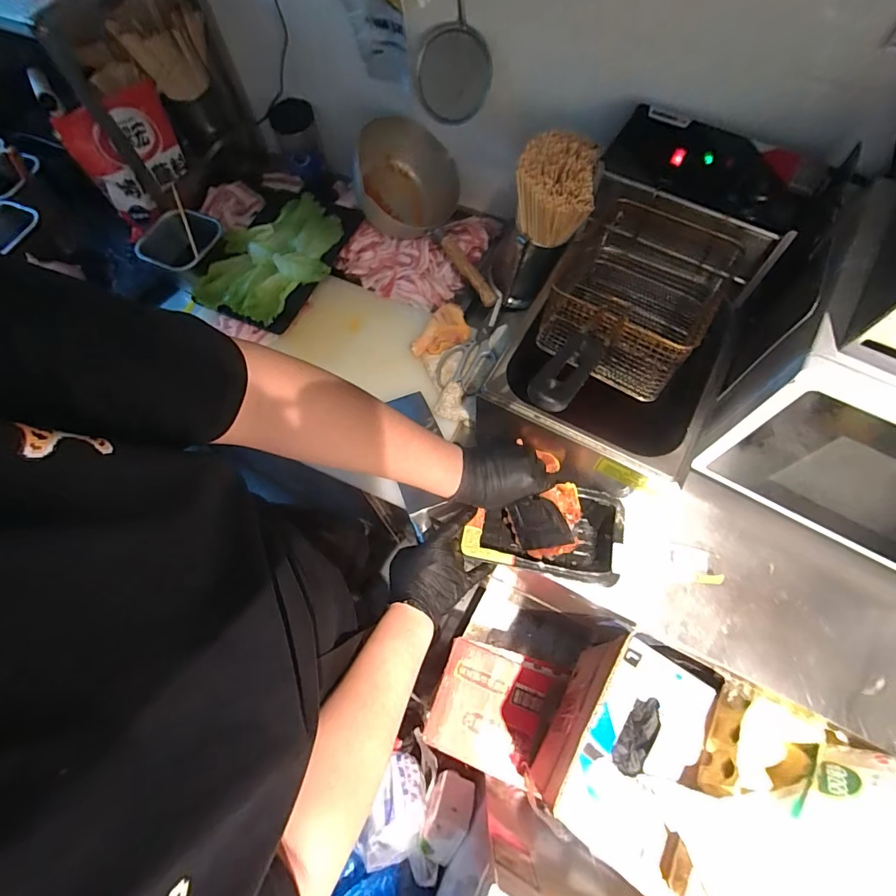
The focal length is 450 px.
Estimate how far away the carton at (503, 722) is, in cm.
92.3
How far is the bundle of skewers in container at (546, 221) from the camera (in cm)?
70.6
